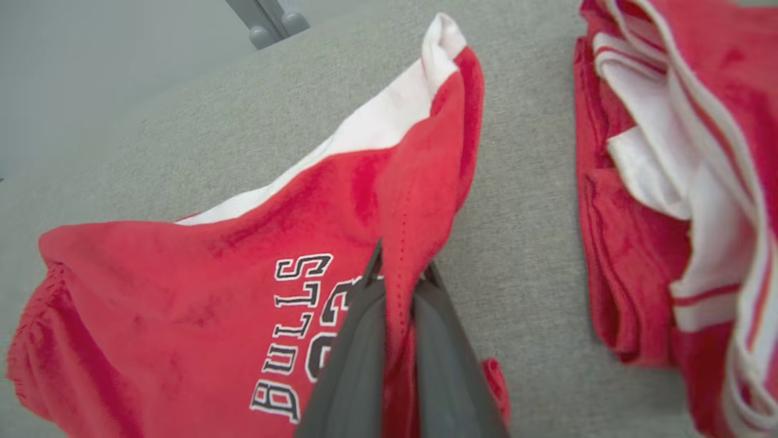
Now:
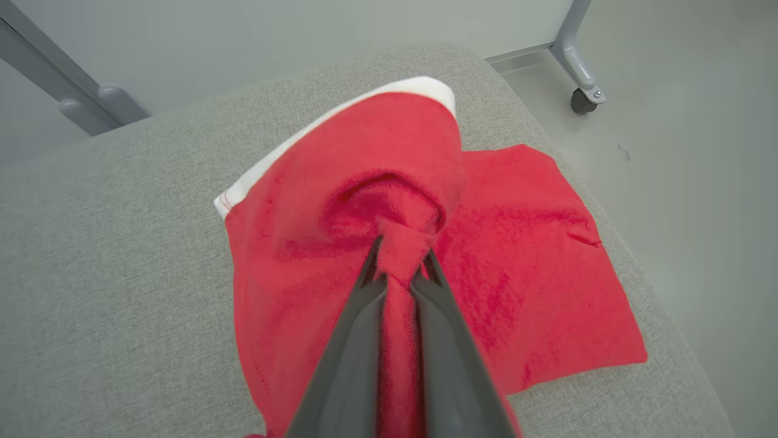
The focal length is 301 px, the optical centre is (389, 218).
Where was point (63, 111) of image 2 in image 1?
[251, 38]
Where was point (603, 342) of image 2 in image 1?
out of view
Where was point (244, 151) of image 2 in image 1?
[475, 19]
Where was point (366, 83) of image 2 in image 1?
out of view
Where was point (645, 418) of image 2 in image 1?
out of view
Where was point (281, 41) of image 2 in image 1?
out of view
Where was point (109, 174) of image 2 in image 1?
[320, 54]
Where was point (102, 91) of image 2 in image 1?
[285, 17]
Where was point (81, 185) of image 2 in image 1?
[293, 66]
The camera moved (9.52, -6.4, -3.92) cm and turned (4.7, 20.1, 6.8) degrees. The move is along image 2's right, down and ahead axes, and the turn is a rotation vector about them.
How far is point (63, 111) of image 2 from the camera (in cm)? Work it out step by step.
Same point in image 1: (251, 38)
Lens distortion: too large to triangulate
Depth ≈ 48.0 cm
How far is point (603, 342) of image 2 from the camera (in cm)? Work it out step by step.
Same point in image 1: out of view, so can't triangulate
Depth ≈ 19.4 cm
